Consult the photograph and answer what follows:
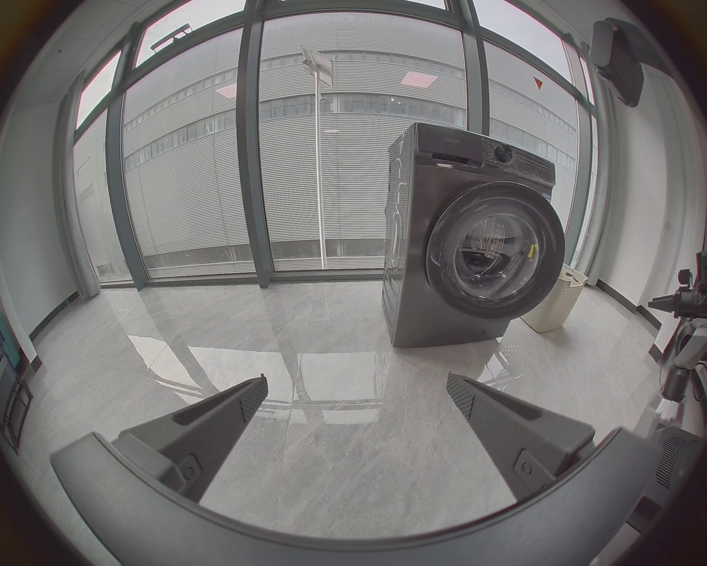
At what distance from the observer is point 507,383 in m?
0.58

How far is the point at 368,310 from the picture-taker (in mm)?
1066

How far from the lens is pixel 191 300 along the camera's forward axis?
1.12 meters

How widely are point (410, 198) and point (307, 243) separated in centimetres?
95.3

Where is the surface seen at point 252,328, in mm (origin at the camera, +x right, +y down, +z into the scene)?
(-524, 246, 910)

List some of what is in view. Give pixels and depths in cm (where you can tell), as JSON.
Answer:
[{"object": "basket", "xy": [555, 299]}, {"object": "machine", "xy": [471, 242], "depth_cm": 59.7}]

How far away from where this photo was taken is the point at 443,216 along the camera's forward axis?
19.85 inches

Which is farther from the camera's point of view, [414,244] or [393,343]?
[393,343]

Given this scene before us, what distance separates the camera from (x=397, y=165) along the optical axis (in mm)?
627

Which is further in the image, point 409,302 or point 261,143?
point 261,143

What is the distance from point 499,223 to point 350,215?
911 millimetres

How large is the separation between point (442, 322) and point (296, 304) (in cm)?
80.6

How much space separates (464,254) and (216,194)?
1.51 meters

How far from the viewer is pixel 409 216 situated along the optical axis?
0.54 m

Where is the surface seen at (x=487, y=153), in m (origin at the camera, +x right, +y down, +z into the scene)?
(0.398, -0.379, 0.425)

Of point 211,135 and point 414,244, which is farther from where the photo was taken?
point 211,135

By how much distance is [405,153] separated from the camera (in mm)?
506

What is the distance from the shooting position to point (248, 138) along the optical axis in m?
0.86
